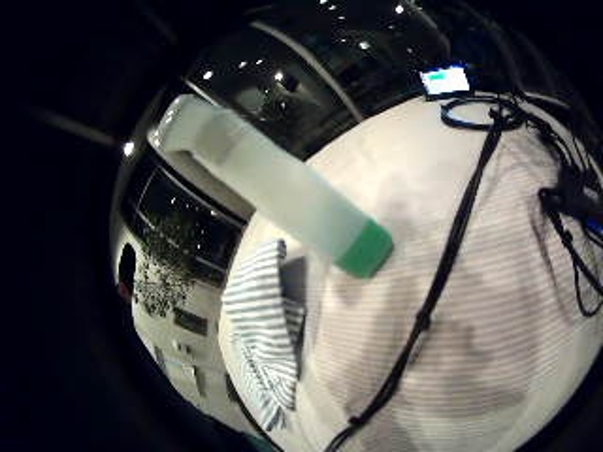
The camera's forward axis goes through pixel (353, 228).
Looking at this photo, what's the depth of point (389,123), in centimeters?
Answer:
About 29.4 centimeters from the camera.
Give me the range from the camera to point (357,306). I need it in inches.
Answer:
I'd say 5.5 inches.
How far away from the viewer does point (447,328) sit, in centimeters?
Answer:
Depth: 8.1 centimeters.
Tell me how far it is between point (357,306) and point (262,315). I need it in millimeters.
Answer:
Around 109 millimeters, point to point.
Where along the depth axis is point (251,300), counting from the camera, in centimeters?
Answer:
Close to 14.1 centimeters.
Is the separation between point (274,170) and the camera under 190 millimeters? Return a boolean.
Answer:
True
